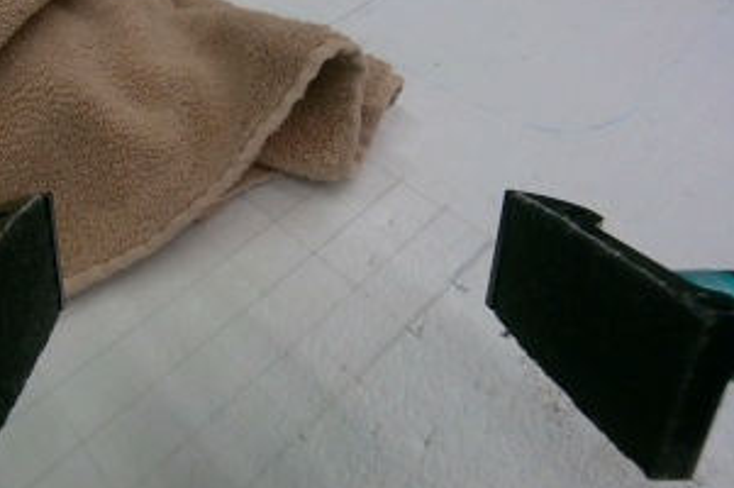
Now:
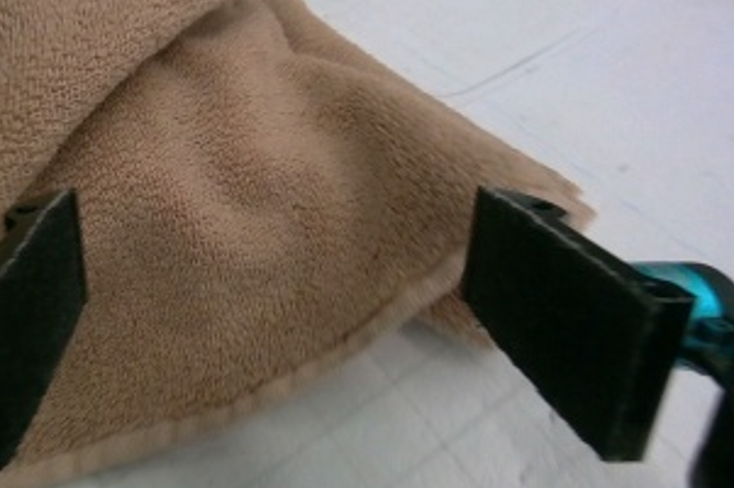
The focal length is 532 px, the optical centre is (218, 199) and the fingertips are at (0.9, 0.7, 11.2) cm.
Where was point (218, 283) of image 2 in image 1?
[129, 162]
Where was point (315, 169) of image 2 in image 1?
[195, 74]
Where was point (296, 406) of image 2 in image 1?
[201, 246]
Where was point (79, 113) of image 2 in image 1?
[4, 30]
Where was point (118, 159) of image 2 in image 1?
[38, 68]
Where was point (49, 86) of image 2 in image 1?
out of view
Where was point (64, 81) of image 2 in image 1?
out of view
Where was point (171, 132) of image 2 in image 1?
[79, 53]
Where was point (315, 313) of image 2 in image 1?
[206, 172]
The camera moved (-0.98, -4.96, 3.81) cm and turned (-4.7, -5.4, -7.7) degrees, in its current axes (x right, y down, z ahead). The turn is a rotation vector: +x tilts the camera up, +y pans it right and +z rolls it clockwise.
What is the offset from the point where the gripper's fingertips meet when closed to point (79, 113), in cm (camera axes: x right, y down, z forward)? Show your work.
Match in image 1: (4, 30)
Lens distortion: small
Corrected for the turn = (4, 30) rotated by (4.7, 5.4, 7.7) degrees = (82, -37)
Shift in y = -37 - 113 = -150 px
Pixels from centre = -37 - 199 = -236 px
Depth = (focal length · move down - pixels from centre · move ahead) / shift = (532 · (-4.96) - (-236) · 3.81) / (-150) = (-2638.72 - (-899.16)) / (-150) = -1739.56 / (-150) = 11.6 cm
Right of the camera = (x - centre x) · depth / focal length = (79 - 218) · 11.6 / 532 = -3.0 cm
Down from the camera = (y - centre y) · depth / focal length = (113 - 199) · 11.6 / 532 = -1.9 cm
From the fingertips = (right, down, depth) - fingertips = (-3.0, -1.9, 11.6) - (0.9, 0.7, 11.2) = (-3.9, -2.6, 0.4) cm
Between the fingers? no
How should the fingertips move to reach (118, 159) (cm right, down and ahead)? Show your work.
Match in image 1: (38, 68)
Lens distortion: small
Corrected for the turn = (38, 68) rotated by (4.7, 5.4, 7.7) degrees = (110, 5)
Shift in y = 5 - 159 = -154 px
Pixels from centre = 5 - 199 = -194 px
Depth = (focal length · move down - pixels from centre · move ahead) / shift = (532 · (-4.96) - (-194) · 3.81) / (-154) = (-2638.72 - (-739.14)) / (-154) = -1899.58 / (-154) = 12.3 cm
Right of the camera = (x - centre x) · depth / focal length = (118 - 218) · 12.3 / 532 = -2.3 cm
Down from the camera = (y - centre y) · depth / focal length = (159 - 199) · 12.3 / 532 = -0.9 cm
From the fingertips = (right, down, depth) - fingertips = (-2.3, -0.9, 12.3) - (0.9, 0.7, 11.2) = (-3.2, -1.6, 1.1) cm
Between the fingers? no
